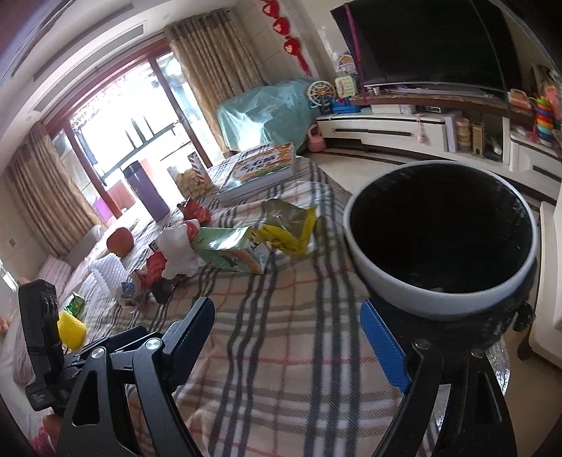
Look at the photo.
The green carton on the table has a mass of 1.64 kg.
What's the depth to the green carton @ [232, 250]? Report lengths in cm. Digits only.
21.1
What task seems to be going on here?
Clearing items from the table into the bin.
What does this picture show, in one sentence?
A black gripper is held over a table with a plaid cloth, which has a row of packages and crumpled items on it and a large round black-lined bin beside it.
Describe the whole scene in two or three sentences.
A table covered with a plaid cloth holds a green carton, a dark purple bottle and various crumpled wrappers, with a round black-lined bin to the right. Behind it are a bright window with curtains, a white cabinet and a large dark screen. Black gripper parts, one with a blue patch, reach in from the bottom of the view.
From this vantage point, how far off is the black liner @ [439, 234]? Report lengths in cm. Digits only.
25.1
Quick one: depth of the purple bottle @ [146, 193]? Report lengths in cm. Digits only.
52.9
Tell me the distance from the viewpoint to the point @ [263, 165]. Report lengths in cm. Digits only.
43.8
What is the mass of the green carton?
1.64 kg
